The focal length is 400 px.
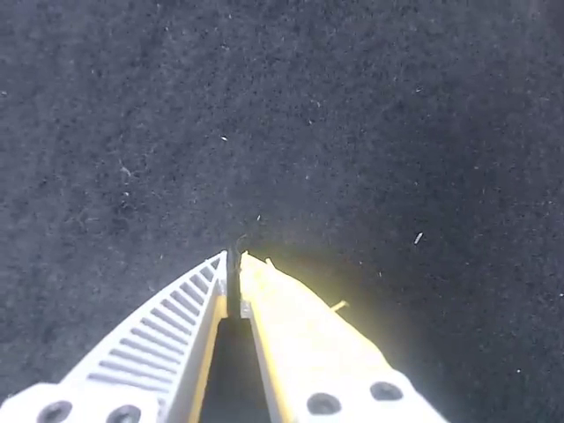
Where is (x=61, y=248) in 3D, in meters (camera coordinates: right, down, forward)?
(-0.065, 0.013, 0.125)

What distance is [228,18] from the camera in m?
0.14

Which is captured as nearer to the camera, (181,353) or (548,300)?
(181,353)

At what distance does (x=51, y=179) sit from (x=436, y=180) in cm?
12.9

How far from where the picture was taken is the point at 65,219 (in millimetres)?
125

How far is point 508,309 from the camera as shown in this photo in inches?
5.77

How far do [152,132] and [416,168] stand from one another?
92 millimetres

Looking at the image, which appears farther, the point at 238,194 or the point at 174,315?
the point at 238,194

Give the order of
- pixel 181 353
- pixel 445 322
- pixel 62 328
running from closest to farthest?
1. pixel 181 353
2. pixel 62 328
3. pixel 445 322

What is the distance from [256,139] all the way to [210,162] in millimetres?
18

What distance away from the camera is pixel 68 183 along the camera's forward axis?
12.6 centimetres

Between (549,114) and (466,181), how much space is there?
44mm

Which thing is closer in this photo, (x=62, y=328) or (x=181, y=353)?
(x=181, y=353)

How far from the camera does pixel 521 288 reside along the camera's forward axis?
0.485 feet

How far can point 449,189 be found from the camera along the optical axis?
0.14m

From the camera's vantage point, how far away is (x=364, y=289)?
0.14 m

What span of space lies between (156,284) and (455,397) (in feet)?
0.36

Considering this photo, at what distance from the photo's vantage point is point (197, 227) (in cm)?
13.1

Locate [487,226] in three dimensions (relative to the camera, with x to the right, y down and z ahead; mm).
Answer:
(79, 7, 147)

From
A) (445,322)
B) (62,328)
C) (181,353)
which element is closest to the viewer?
(181,353)

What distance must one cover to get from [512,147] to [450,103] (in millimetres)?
29

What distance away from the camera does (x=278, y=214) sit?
0.14 m

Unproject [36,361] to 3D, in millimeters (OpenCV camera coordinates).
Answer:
(-69, 46, 118)
